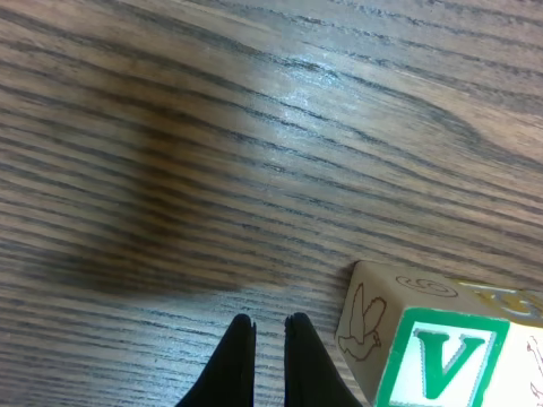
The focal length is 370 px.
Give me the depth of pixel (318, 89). The range from the camera to pixel (318, 89) is 4.0 inches.
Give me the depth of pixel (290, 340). The range from the camera to pixel (290, 340) is 3.1 inches.
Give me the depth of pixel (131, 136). The range from the camera to pixel (131, 136) is 3.8 inches.
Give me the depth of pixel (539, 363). The range from the camera to pixel (539, 363) is 3.7 inches.
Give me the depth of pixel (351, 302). The range from the camera to pixel (351, 302) is 4.4 inches.
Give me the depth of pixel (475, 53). The range from the camera to pixel (475, 53) is 4.2 inches.
